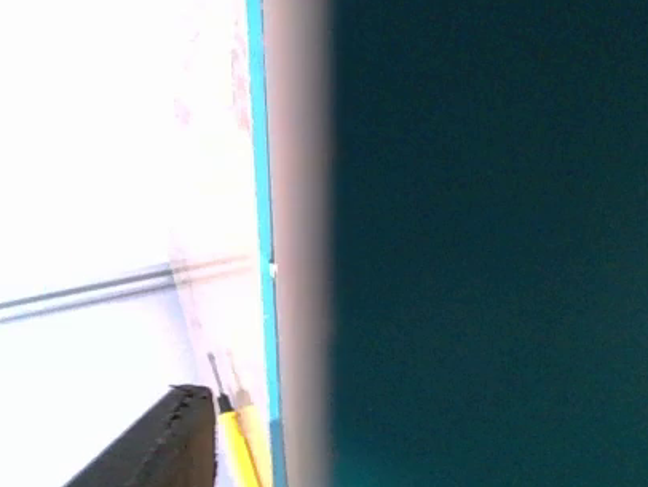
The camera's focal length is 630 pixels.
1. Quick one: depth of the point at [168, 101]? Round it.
0.64 meters.
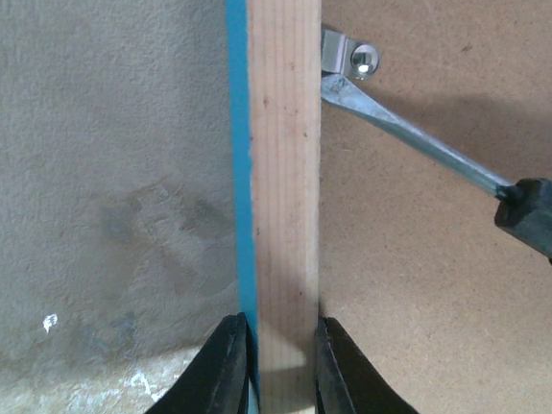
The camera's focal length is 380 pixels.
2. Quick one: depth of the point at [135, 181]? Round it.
0.08 meters.
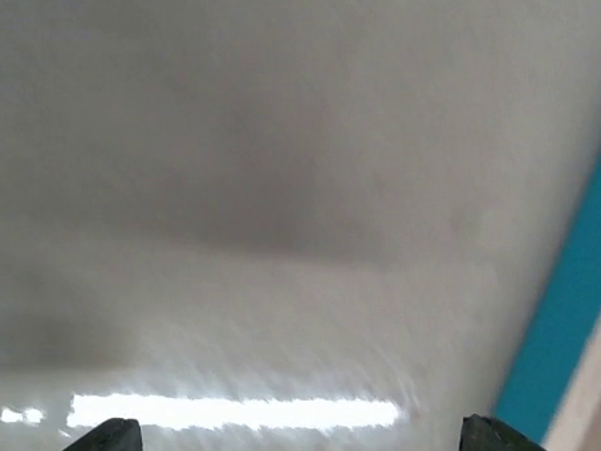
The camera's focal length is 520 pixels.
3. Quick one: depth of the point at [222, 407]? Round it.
0.12 meters.
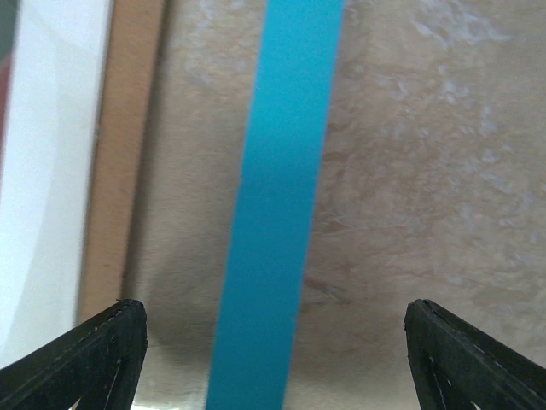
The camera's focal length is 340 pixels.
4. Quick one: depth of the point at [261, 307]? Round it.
0.08 meters.
